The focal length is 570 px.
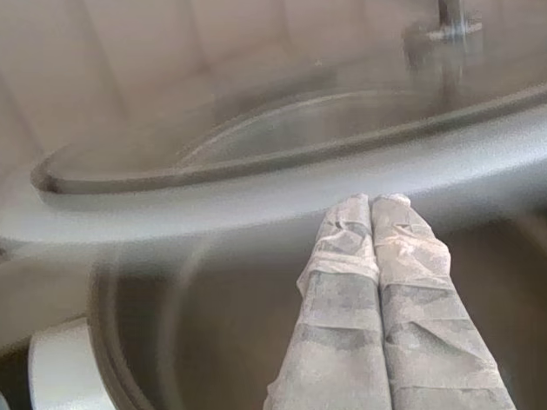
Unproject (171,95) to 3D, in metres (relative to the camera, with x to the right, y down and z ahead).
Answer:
(-0.083, -0.090, 0.487)

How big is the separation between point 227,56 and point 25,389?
305 millimetres

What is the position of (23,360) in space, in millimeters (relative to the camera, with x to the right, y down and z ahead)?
(-197, 123, 456)

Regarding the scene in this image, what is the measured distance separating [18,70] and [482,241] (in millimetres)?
365

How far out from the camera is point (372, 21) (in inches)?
19.92

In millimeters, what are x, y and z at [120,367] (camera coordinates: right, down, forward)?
(-80, 86, 300)

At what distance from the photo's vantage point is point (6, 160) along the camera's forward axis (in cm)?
47.1

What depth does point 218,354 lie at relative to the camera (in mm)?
398

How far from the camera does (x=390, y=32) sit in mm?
515

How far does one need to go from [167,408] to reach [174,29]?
11.19 inches

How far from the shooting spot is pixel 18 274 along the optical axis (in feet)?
1.680

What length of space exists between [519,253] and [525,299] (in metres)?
0.035

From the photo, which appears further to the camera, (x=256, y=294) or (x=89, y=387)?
(x=256, y=294)

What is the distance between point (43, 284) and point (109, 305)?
0.642 ft

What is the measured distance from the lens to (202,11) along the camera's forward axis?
456 millimetres

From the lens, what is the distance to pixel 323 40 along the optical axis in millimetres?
501

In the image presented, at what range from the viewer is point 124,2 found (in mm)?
433

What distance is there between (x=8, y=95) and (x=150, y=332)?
213 mm

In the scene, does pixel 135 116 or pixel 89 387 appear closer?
pixel 89 387

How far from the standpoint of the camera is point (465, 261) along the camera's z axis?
0.415 metres
